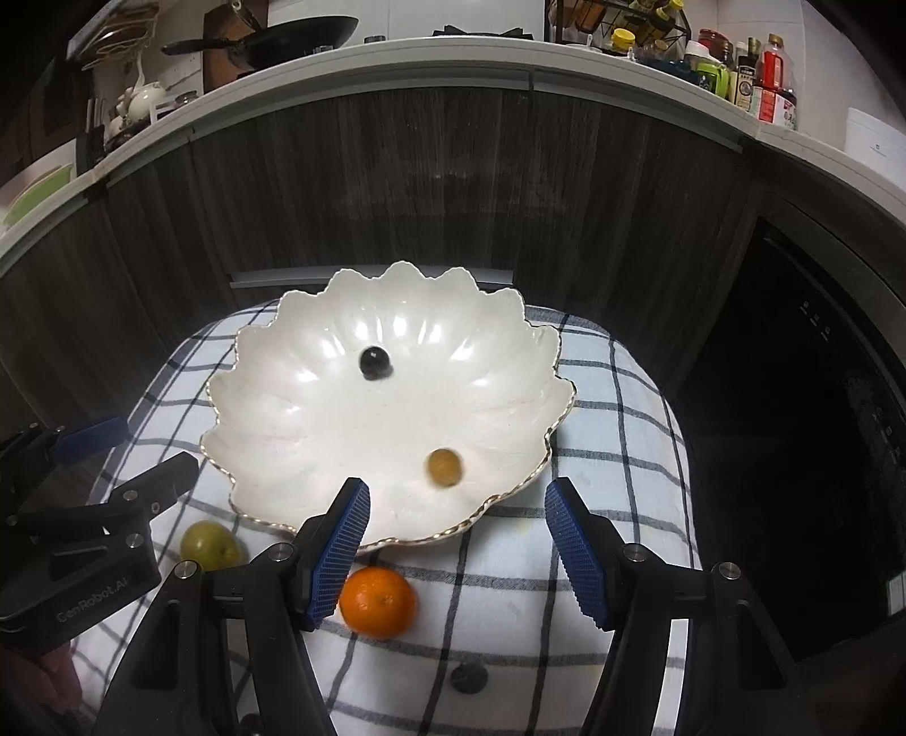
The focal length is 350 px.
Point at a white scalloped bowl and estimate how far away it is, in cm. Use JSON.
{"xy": [272, 362], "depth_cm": 29.6}
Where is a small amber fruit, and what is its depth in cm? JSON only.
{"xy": [443, 466], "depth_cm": 24.6}
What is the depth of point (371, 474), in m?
0.256
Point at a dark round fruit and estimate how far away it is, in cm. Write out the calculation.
Location: (374, 361)
Opposite edges: (369, 347), (380, 380)
Apparent span = sqrt((380 - 369)**2 + (380 - 347)**2) = 35 px
Physical span ~ 3.3 cm
Depth = focal length * physical span / apparent span = 350 * 3.3 / 35 = 33.0 cm
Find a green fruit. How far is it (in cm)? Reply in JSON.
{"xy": [206, 544], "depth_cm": 17.2}
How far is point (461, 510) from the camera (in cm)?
21.8
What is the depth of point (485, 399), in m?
0.301
